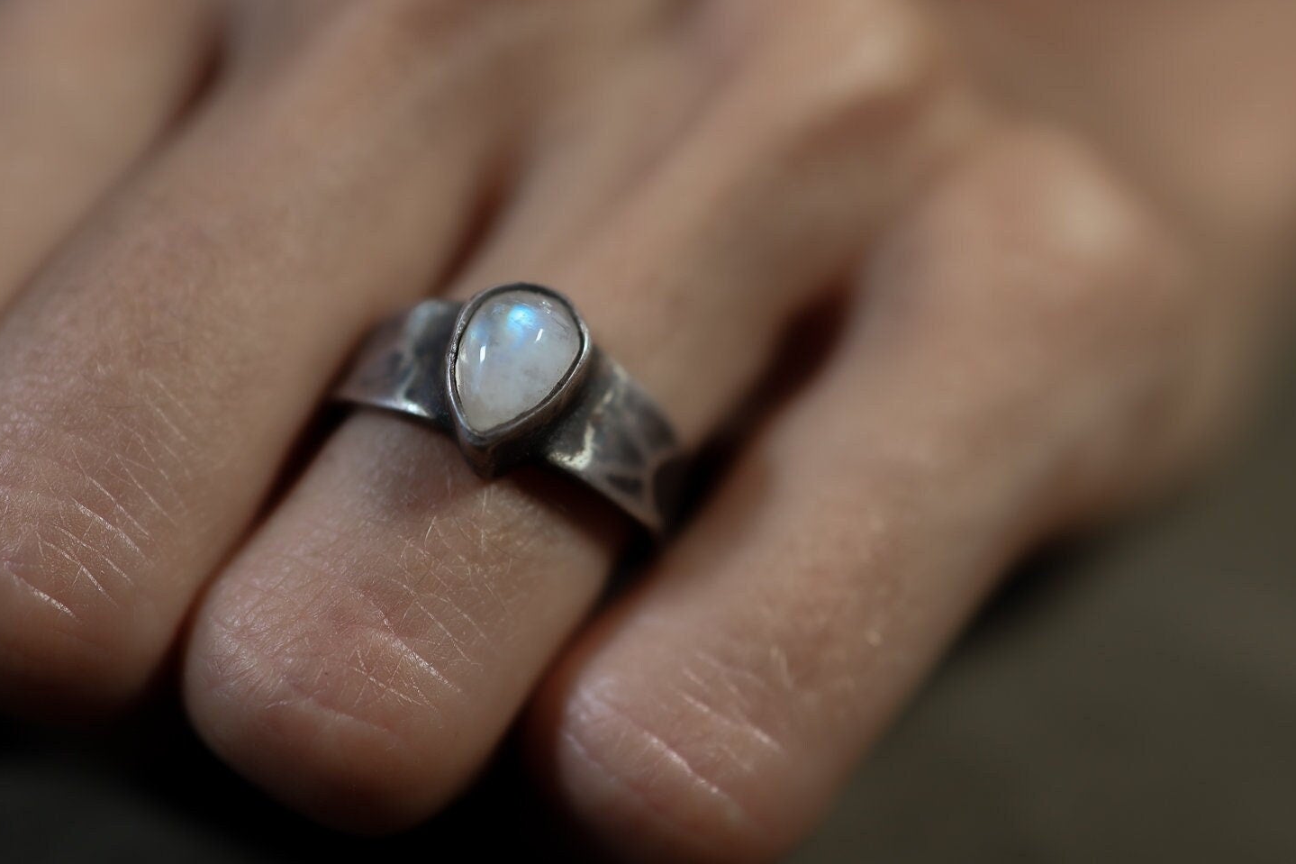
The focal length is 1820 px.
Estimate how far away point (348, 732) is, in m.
0.10
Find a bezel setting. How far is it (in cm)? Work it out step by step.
Position in the image: (531, 420)
Opposite edges: (487, 475), (546, 286)
Size in the image = √((546 - 487)² + (475 - 286)²) = 198 px
True size ≈ 1.2 cm
Distance = focal length · true size / size in the image = 1820 · 1.2 / 198 = 11.0 cm
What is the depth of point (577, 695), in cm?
11.4
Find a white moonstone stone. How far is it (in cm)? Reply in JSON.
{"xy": [512, 357], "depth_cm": 10.9}
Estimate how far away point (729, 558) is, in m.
0.12
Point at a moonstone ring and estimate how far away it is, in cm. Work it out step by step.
Position in the image: (522, 395)
Opposite edges: (375, 330), (684, 469)
Size in the image = √((684 - 375)² + (469 - 330)²) = 339 px
True size ≈ 2.1 cm
Distance = focal length · true size / size in the image = 1820 · 2.1 / 339 = 11.3 cm
